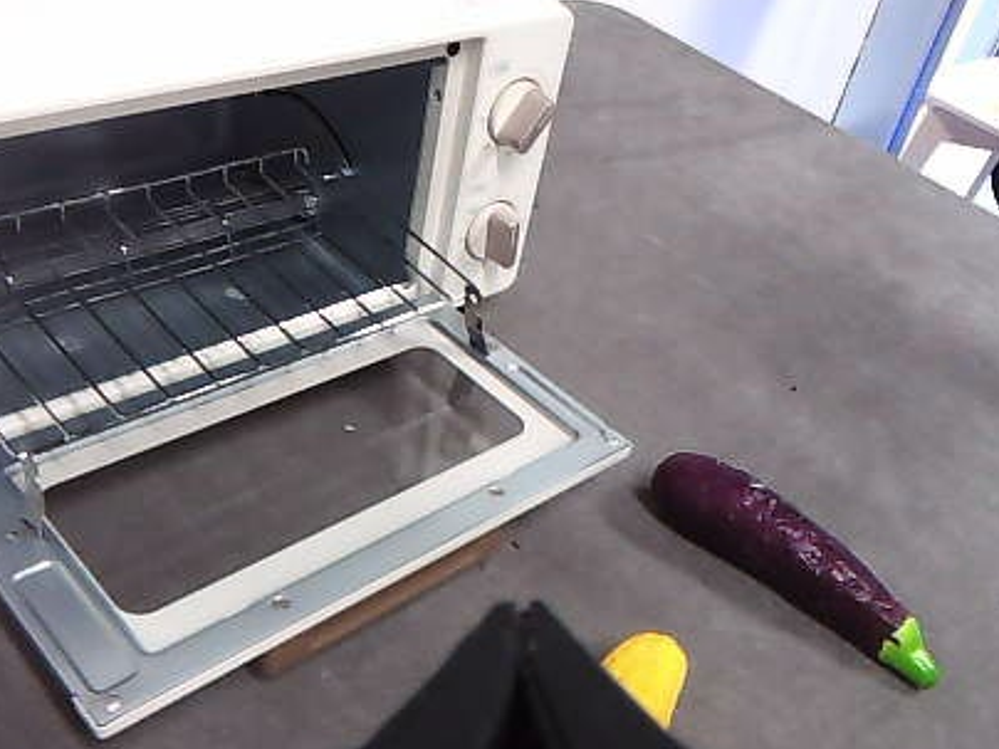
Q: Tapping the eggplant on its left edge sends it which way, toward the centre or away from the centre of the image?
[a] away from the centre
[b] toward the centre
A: a
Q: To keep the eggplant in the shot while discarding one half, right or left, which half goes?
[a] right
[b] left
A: b
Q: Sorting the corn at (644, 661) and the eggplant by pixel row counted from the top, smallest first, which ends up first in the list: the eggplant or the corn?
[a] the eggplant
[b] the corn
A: a
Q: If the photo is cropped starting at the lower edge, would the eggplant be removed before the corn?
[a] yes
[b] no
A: b
